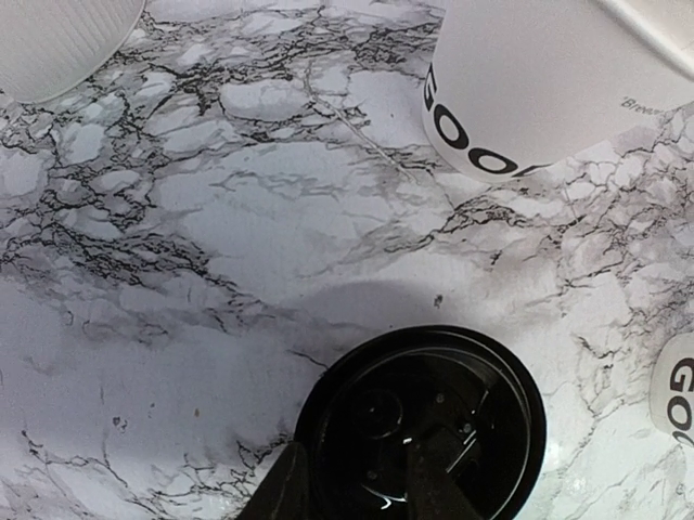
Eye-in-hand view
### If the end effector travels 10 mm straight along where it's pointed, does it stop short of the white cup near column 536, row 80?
Yes

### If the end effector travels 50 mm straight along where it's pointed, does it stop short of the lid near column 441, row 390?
No

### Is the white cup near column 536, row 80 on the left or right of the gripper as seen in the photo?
Horizontally, the white cup near column 536, row 80 is offset from the gripper to the right.

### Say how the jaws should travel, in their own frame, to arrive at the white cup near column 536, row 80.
The TCP reaches the white cup near column 536, row 80 after a tool-frame translation of 4.4 cm to the right, 9.8 cm up and 2.5 cm forward.

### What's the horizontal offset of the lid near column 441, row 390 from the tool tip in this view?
Relative to the jaws, the side-to-side position of the lid near column 441, row 390 is 2.7 cm to the right.

